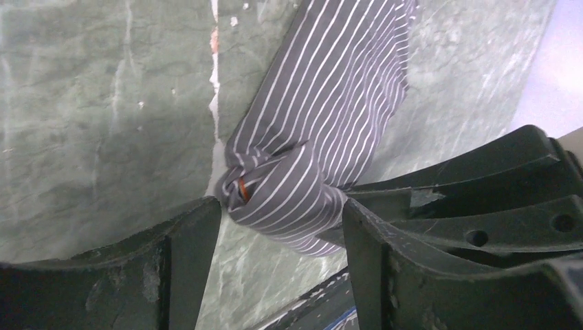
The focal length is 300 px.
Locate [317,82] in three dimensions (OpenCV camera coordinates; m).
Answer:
(0.014, -0.045, 0.159)

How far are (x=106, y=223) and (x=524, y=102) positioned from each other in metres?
0.695

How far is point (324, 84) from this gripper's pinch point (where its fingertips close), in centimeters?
6.8

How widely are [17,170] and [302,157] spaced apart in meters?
0.105

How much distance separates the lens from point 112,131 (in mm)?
110

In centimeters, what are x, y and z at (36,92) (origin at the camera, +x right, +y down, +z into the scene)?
(-7.9, -2.3, 9.2)

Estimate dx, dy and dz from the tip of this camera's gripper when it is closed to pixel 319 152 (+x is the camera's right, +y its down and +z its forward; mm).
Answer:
(23, -26, 25)

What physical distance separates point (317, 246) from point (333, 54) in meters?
0.112

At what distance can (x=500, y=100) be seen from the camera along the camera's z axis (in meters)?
0.435

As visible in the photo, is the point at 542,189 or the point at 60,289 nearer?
the point at 60,289

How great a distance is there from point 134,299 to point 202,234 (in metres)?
0.052

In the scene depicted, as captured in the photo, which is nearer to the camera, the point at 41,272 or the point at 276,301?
the point at 41,272

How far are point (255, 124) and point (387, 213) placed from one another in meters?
0.094

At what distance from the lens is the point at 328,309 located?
0.918 ft

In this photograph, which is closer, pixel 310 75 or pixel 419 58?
pixel 310 75

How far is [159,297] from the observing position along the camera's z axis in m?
0.083

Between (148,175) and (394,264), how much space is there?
0.333 ft

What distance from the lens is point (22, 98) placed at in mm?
90

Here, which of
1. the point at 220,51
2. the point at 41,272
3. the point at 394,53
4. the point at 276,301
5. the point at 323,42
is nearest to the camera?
the point at 41,272

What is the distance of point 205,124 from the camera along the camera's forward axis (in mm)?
134

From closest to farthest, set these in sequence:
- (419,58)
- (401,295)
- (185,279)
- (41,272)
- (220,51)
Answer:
(41,272) → (401,295) → (185,279) → (220,51) → (419,58)

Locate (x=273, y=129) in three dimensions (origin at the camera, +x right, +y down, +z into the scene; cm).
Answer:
(-0.9, -1.9, 15.1)

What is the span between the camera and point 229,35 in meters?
0.127

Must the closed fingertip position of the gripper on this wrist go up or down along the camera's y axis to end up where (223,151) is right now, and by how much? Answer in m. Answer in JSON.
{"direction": "up", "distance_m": 0.025}

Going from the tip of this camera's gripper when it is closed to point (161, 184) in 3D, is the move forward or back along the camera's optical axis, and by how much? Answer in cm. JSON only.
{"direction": "back", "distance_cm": 2.0}

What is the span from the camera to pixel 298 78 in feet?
0.494

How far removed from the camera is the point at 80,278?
51 mm
